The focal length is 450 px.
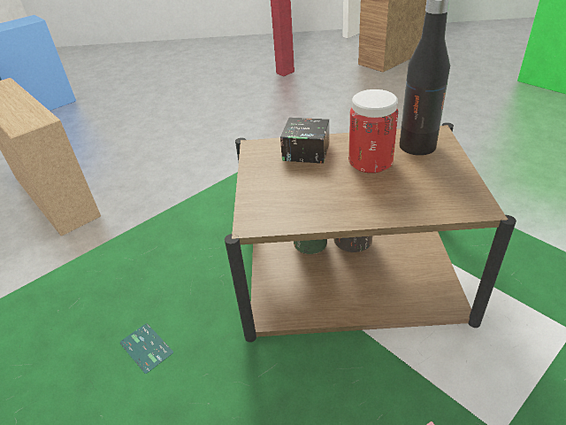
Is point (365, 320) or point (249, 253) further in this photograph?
point (249, 253)

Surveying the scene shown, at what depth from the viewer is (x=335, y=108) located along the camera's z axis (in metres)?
2.681

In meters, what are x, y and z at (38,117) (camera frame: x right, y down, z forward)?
(-0.952, -0.370, 1.744)

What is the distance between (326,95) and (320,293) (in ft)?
7.320

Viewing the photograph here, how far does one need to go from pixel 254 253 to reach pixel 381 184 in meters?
0.315

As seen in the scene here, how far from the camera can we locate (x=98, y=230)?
6.404 feet

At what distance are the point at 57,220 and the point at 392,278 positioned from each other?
1582 mm

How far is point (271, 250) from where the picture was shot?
883mm

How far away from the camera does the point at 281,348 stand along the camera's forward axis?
72.5 cm

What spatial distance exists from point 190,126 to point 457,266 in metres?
2.090

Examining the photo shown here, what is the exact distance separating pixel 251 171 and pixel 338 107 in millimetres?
2078

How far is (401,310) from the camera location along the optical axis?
750 mm

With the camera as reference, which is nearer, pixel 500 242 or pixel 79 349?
pixel 500 242

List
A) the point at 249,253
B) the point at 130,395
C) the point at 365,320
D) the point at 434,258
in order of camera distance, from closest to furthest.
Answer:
the point at 130,395
the point at 365,320
the point at 434,258
the point at 249,253

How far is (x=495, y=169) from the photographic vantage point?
2098 mm

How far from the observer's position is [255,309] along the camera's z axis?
77.3 cm

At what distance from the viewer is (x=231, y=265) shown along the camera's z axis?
624 millimetres

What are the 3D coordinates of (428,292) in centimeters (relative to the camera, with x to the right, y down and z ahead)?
(25.2, 13.9, 77.5)

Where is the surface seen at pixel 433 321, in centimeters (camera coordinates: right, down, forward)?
(24.6, 17.8, 73.2)

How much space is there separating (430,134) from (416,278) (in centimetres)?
26.0

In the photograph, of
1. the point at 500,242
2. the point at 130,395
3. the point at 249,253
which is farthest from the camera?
the point at 249,253

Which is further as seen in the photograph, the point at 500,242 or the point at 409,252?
the point at 409,252

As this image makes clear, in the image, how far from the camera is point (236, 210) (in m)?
0.650
